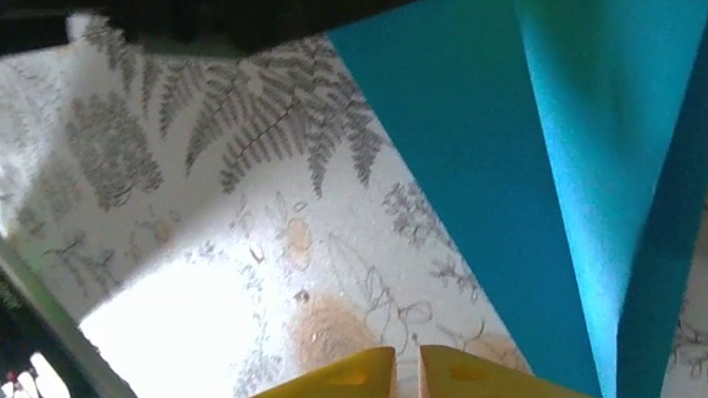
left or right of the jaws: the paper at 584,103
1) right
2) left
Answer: 1) right
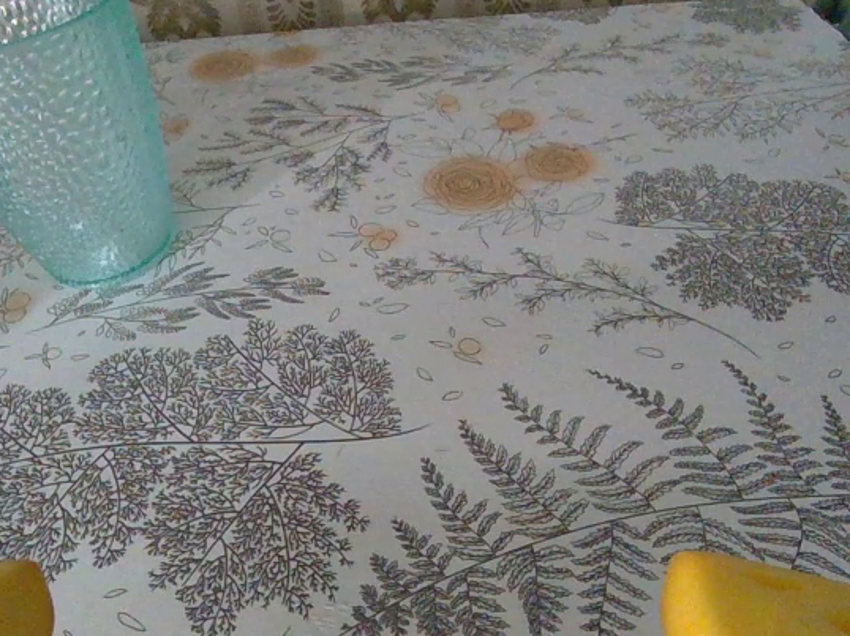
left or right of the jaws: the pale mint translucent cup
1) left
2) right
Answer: 1) left
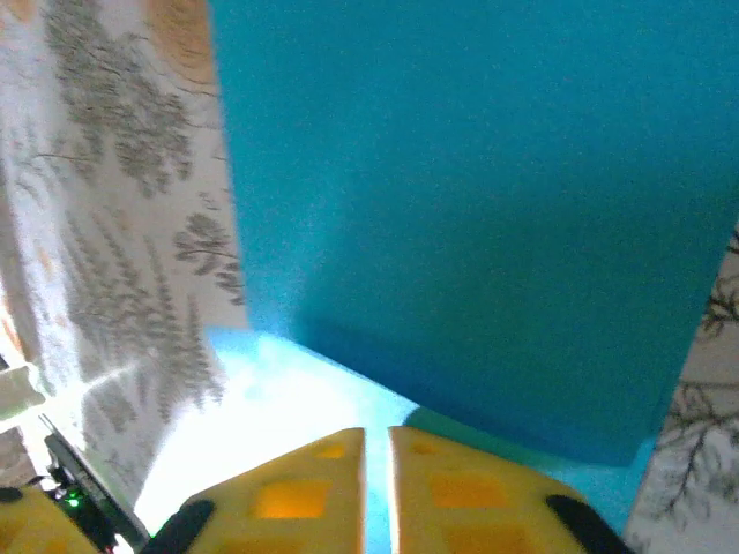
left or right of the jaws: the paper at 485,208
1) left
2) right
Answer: 2) right
